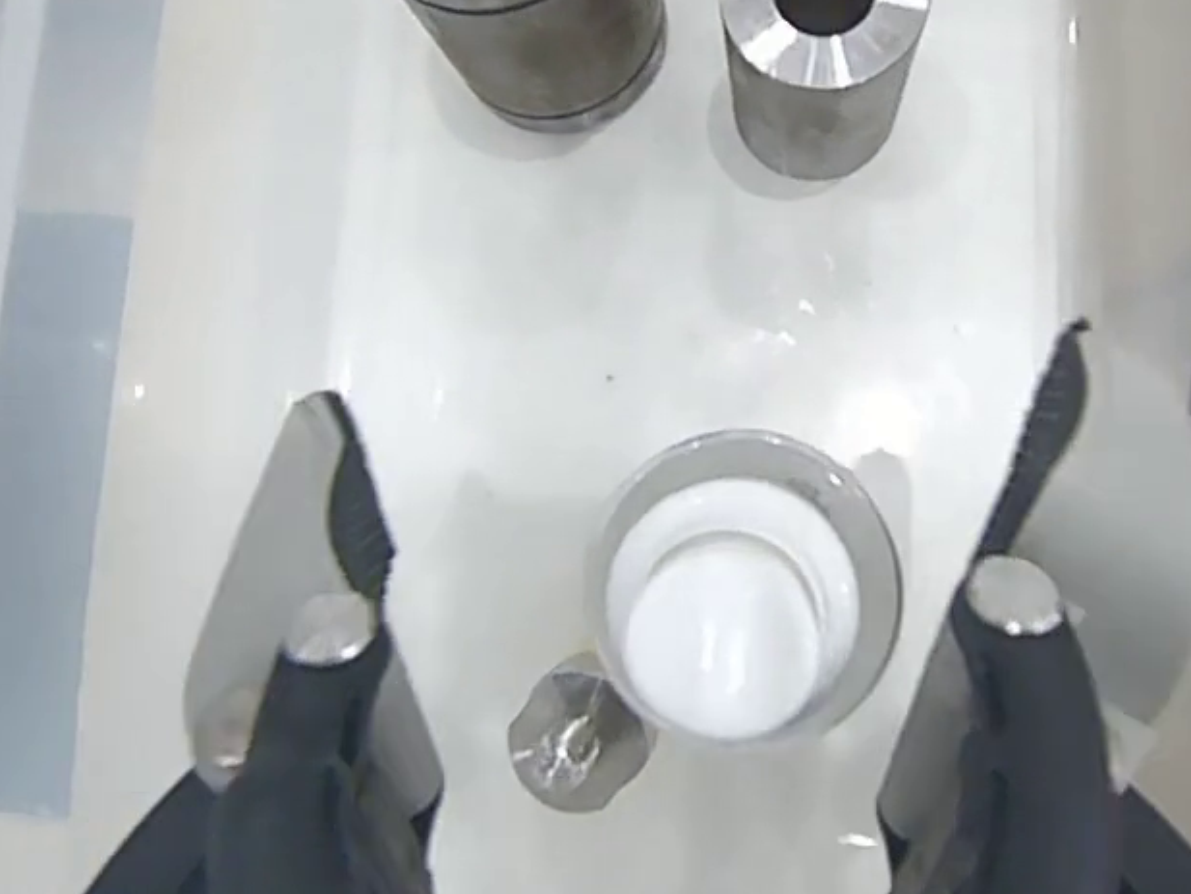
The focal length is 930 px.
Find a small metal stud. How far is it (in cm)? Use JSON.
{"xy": [558, 740], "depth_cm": 15.5}
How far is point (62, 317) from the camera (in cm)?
13.6
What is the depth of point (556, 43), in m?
0.178
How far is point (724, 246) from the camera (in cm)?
21.4
